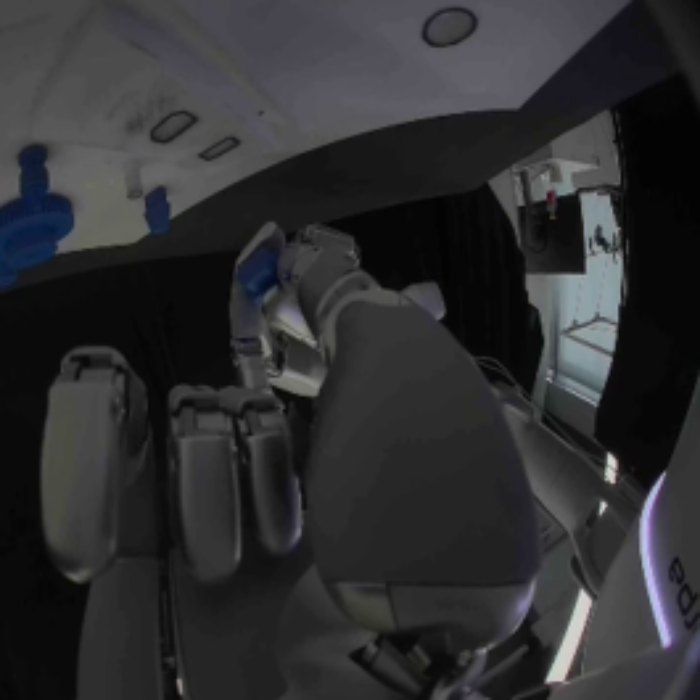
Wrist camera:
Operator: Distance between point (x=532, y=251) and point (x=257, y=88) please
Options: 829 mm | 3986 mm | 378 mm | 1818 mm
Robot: 1818 mm
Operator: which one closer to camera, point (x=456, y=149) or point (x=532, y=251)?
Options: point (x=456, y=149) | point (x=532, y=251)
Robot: point (x=456, y=149)
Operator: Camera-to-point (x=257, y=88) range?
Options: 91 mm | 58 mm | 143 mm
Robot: 91 mm
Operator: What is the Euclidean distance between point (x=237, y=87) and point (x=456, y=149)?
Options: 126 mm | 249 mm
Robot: 249 mm
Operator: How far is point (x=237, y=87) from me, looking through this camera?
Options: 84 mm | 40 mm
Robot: 84 mm
